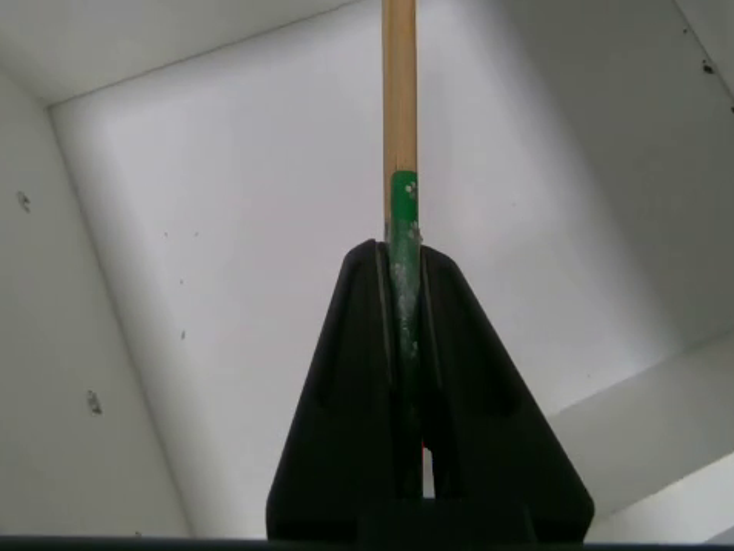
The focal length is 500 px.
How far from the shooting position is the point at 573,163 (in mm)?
321

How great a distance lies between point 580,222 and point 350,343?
0.834 feet

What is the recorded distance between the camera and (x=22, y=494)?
153 mm

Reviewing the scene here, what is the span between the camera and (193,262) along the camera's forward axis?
0.303 meters

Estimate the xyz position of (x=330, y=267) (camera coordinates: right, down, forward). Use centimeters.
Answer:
(-2.3, -0.5, 30.5)

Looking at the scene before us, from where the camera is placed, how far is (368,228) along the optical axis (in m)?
0.306

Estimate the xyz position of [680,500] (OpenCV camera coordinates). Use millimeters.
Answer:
(97, 70, 157)

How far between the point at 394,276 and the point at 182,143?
0.245 metres

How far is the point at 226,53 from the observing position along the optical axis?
0.316 metres

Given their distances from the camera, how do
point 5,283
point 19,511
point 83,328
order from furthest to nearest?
point 83,328 → point 5,283 → point 19,511

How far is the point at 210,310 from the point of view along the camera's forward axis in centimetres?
29.7

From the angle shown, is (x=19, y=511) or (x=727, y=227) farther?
(x=727, y=227)

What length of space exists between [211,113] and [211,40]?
0.043 metres

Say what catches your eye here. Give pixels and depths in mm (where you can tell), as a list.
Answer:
- drawer floor [211,230]: 308 mm
- chopsticks [399,91]

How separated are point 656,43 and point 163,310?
1.183ft

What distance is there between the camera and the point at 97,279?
0.281m

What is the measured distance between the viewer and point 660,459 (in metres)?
0.181

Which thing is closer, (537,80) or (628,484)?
(628,484)
